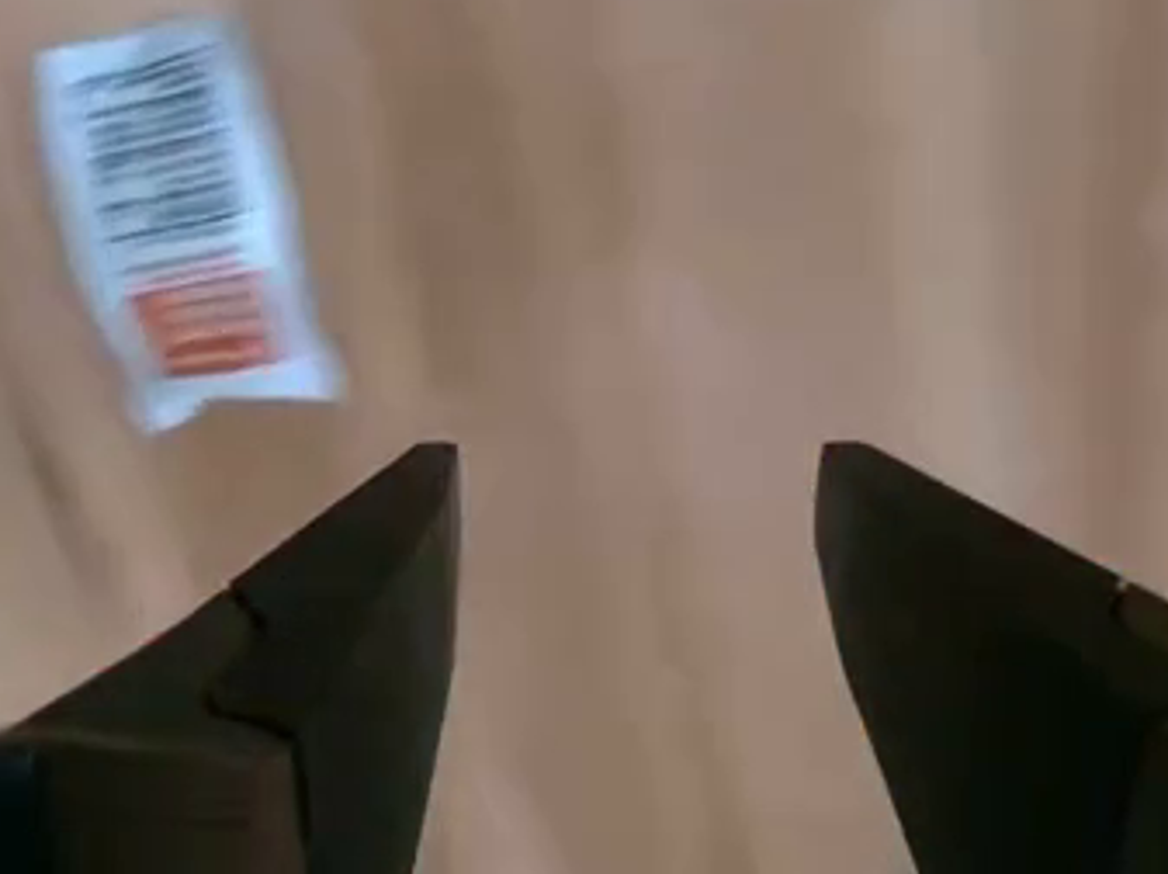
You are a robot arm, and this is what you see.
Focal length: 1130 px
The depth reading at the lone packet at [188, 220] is 168 mm.
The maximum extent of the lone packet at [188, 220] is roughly 57 mm.
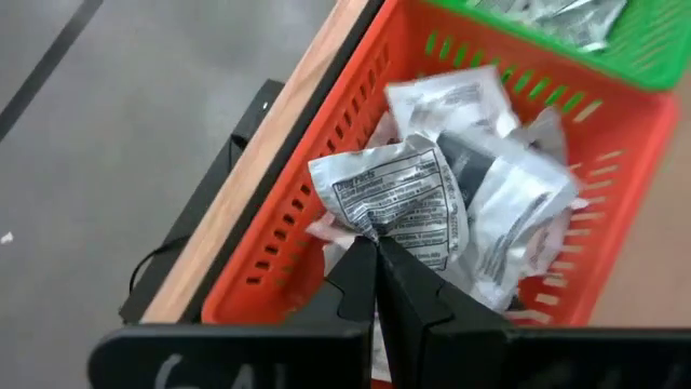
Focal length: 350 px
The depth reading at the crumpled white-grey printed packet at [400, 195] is 99 mm.
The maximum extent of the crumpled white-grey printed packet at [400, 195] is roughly 45 mm.
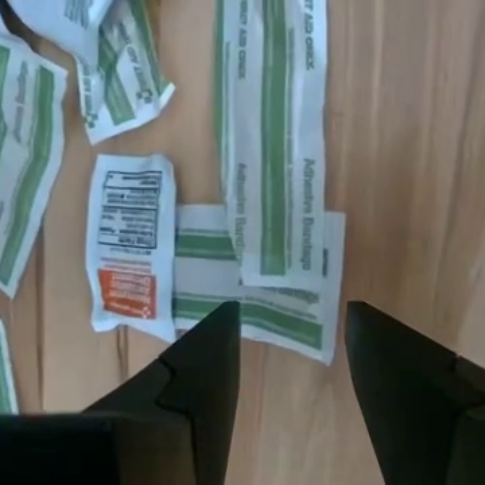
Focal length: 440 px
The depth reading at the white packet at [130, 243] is 142 mm.
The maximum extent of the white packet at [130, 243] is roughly 56 mm.
